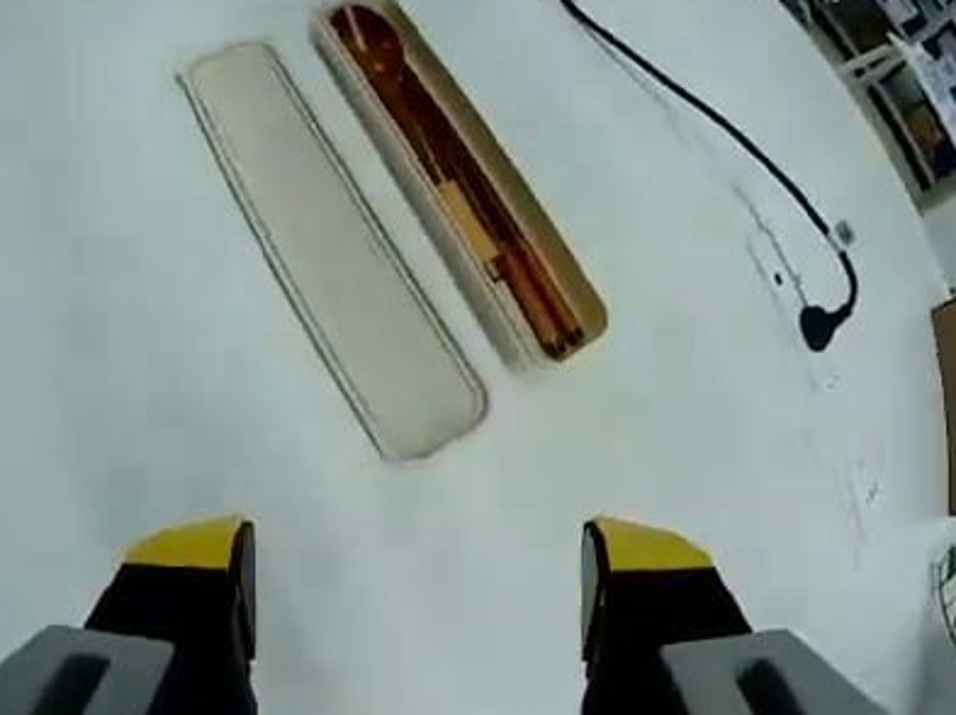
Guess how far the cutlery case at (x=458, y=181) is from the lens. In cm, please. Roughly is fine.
about 25 cm
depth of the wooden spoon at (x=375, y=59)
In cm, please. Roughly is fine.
about 26 cm
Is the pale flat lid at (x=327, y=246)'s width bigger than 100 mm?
no
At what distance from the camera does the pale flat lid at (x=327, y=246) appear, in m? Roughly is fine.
about 0.23 m
